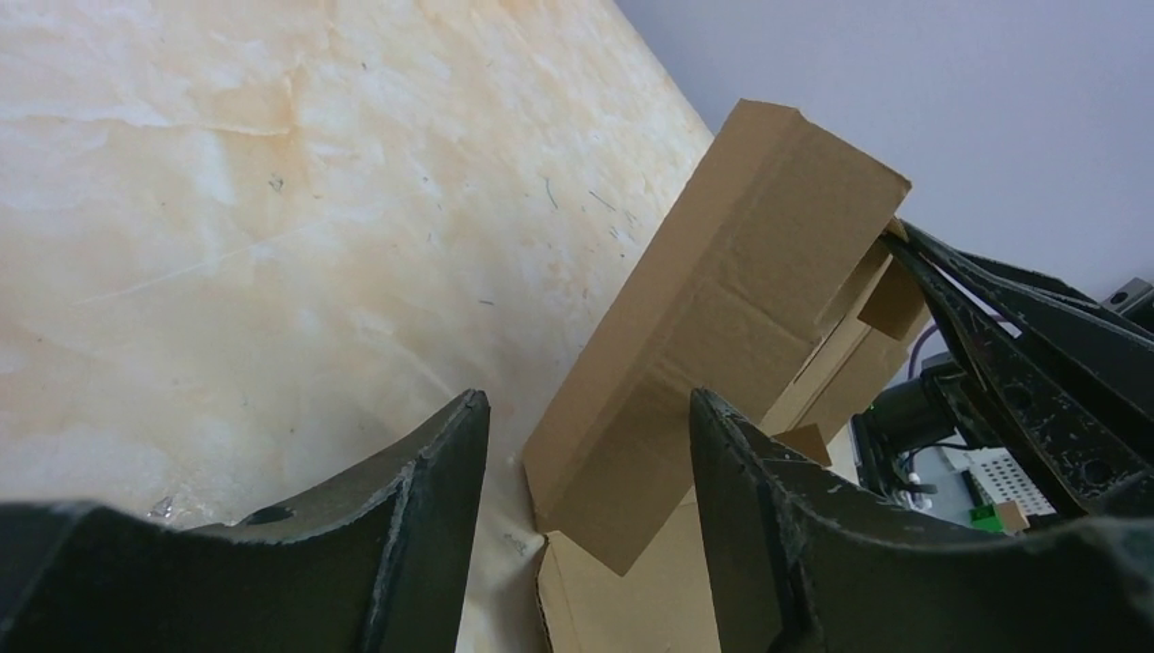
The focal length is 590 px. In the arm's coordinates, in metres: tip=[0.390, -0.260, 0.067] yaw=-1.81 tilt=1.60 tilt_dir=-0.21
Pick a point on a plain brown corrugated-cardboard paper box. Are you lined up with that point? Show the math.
Plain brown corrugated-cardboard paper box: at (723, 316)
Spot straight below the gripper: (461, 479)
Error right in the picture ≈ 0.018 m
Error up in the picture ≈ 0.020 m
Picture right, in the arm's axes = (cos(yaw), sin(yaw)) = (cos(-1.81), sin(-1.81)) = (-0.237, -0.972)
Picture up, in the arm's axes = (-sin(yaw), cos(yaw)) = (0.972, -0.237)
Move = error right × picture right + error up × picture up = 0.018 × (-0.237, -0.972) + 0.020 × (0.972, -0.237) = (0.015, -0.022) m
New position = tip + move = (0.390, -0.260) + (0.015, -0.022) = (0.405, -0.282) m
Length of the move = √(0.015² + (-0.022)²) = 0.027 m
Lined up (within 0.02 m)? 0.027 ≥ 0.02, so no
